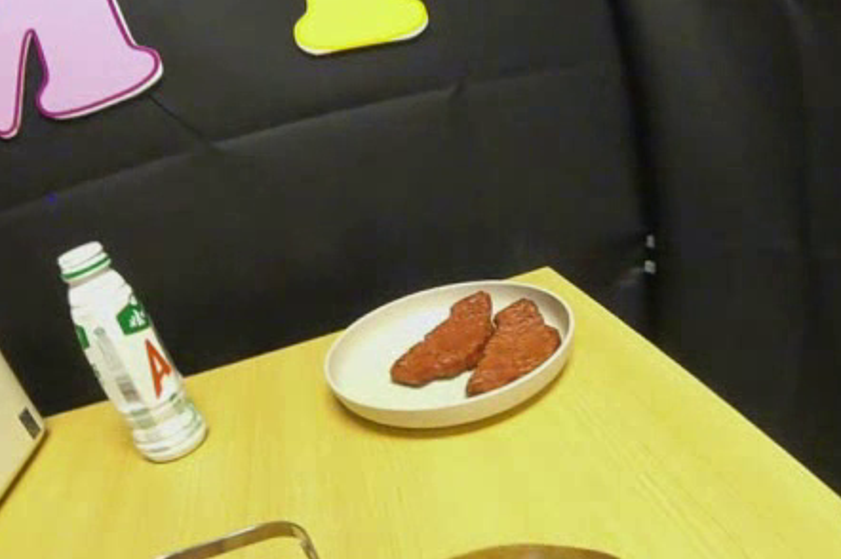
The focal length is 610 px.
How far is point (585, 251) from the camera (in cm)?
81.4
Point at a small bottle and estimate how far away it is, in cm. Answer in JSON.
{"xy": [139, 377], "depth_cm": 46.5}
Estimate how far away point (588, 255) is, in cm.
81.8
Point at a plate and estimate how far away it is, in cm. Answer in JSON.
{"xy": [410, 405], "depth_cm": 42.1}
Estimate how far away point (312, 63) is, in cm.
65.8
